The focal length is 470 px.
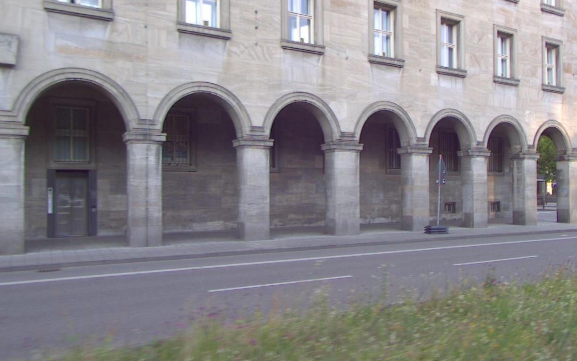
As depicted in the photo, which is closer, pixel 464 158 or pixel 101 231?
pixel 101 231

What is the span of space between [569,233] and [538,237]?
2416mm

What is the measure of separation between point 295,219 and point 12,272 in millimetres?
12111

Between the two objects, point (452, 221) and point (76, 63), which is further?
point (452, 221)

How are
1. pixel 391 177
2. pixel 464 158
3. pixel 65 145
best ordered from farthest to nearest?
pixel 391 177 > pixel 464 158 > pixel 65 145

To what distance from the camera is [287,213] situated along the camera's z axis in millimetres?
20187

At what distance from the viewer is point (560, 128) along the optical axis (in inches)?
944

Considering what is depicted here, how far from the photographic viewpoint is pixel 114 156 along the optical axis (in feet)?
55.3

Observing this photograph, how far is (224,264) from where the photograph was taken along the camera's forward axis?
418 inches

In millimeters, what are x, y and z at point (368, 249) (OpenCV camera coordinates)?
(2271, 1871, 13208)

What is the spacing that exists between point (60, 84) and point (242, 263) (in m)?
9.94

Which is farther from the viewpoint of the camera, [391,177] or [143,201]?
[391,177]

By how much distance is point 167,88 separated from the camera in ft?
47.1

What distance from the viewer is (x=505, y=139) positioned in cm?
2717

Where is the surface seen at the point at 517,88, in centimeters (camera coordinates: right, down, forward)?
(1105, -424, 2235)

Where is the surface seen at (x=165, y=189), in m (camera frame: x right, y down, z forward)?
(-4.67, 0.34, 17.70)

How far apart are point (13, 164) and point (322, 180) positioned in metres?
10.1

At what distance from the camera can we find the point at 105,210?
16.7 metres

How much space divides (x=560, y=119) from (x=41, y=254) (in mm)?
24222

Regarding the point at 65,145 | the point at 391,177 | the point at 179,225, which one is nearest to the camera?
the point at 65,145

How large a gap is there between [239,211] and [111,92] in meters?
5.34

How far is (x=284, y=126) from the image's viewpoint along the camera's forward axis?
20.2 meters

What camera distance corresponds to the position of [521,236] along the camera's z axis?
653 inches
